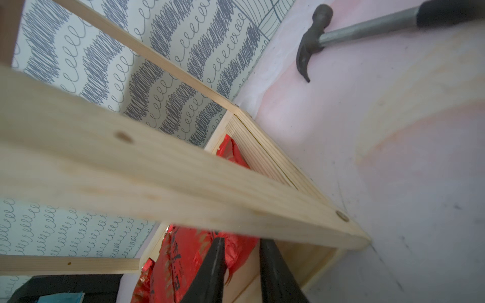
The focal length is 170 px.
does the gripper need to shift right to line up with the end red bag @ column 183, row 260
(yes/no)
No

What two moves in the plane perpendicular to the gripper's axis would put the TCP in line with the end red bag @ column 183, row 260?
Left by 4.5 cm, down by 4.4 cm

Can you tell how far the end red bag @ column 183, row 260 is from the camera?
About 13.2 cm

